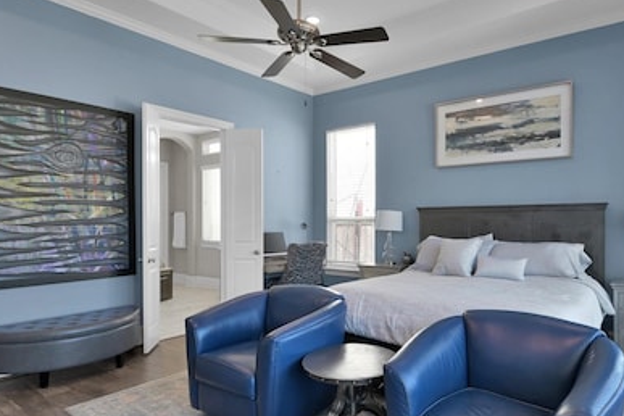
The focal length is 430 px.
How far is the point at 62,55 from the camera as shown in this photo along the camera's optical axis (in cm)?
420

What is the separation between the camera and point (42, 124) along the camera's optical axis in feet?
13.3

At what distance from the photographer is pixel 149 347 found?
172 inches

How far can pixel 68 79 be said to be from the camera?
423cm

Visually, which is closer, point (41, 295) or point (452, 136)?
point (41, 295)

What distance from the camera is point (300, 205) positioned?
6.48 meters

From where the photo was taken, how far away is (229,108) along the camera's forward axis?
5.57 meters

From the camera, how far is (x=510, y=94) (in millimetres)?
4574

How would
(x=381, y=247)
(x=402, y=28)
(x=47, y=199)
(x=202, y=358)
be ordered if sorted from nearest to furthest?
(x=202, y=358) → (x=47, y=199) → (x=402, y=28) → (x=381, y=247)

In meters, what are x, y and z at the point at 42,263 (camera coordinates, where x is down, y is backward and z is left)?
(0.49, -4.00, 2.27)

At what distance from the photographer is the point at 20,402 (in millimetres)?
3286

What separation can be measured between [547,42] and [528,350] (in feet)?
12.2

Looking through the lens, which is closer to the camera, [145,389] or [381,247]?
[145,389]

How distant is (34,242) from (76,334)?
920 millimetres

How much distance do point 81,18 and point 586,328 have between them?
4.74 m

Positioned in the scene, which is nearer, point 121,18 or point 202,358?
point 202,358

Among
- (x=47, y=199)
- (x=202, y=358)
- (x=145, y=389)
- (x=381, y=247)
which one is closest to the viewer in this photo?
(x=202, y=358)

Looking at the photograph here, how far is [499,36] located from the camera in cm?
446

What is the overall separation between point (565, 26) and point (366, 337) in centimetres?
370

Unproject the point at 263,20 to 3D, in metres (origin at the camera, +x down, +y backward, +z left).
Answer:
(-1.97, -4.77, 0.47)

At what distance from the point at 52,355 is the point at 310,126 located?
174 inches

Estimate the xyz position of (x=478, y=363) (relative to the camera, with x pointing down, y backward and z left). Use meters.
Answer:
(0.81, -2.10, -0.87)

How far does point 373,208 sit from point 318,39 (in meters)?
3.31
